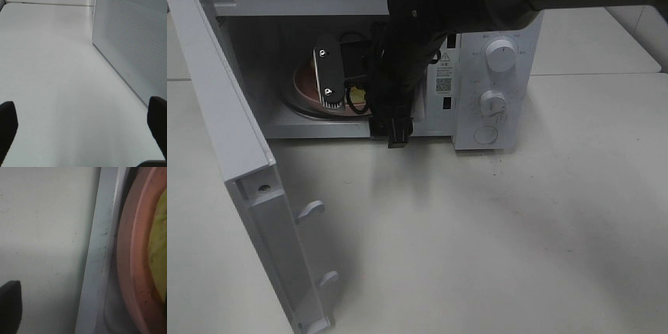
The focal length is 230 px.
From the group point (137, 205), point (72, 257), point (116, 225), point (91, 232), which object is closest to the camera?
point (137, 205)

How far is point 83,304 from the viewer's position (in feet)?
0.68

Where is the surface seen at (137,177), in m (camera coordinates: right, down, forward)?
(0.040, -0.054, 0.168)

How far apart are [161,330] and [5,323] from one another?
14.6cm

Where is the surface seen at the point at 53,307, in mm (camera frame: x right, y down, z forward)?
(-29, 56, 234)

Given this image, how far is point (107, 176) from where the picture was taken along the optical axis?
0.657 feet

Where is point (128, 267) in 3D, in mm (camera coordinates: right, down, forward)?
(31, 12, 158)

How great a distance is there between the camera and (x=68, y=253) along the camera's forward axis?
0.761ft

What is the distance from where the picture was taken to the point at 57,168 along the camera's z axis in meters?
0.21

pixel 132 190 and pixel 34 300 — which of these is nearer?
pixel 132 190

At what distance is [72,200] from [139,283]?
0.331ft

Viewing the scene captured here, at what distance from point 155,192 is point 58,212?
3.55 inches

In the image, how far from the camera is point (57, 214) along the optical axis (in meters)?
0.22

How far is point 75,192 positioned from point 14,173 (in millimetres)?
59

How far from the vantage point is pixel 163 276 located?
0.20 m

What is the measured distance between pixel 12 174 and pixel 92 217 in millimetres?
86

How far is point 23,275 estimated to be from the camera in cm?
21.4

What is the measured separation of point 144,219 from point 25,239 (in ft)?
0.35

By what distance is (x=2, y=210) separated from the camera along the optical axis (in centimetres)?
19.6

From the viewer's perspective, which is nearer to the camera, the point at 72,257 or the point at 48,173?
the point at 48,173

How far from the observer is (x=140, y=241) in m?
0.19

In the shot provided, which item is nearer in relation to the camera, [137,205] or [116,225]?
[137,205]

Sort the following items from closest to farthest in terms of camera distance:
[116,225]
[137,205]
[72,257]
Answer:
1. [137,205]
2. [116,225]
3. [72,257]
